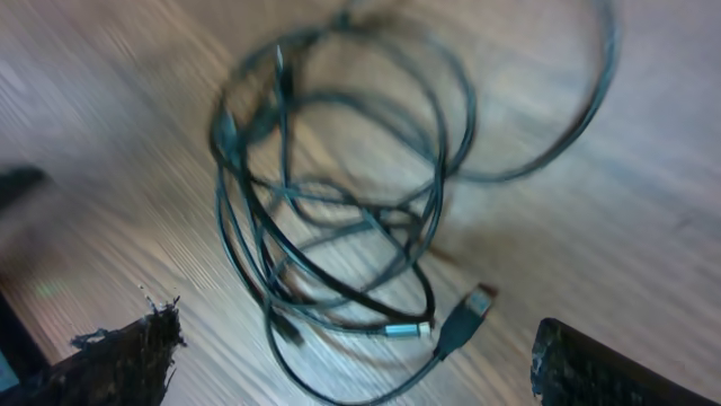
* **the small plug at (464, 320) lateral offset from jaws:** 0.063 m to the right.
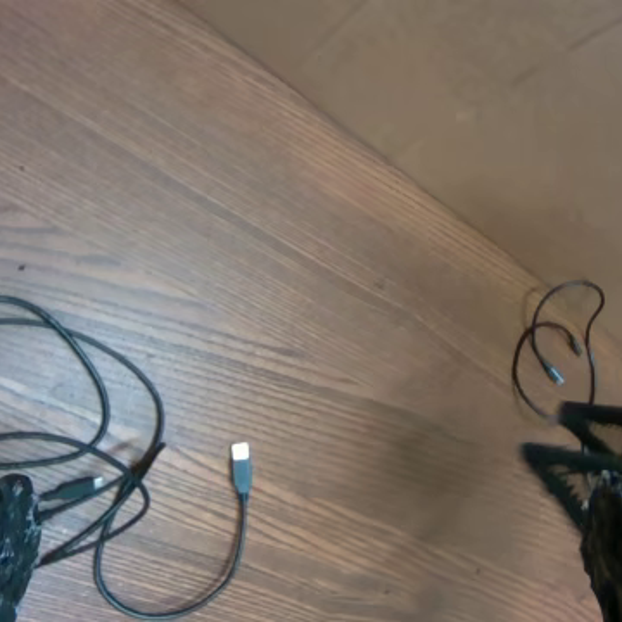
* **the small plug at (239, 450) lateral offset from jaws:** 0.070 m to the left.
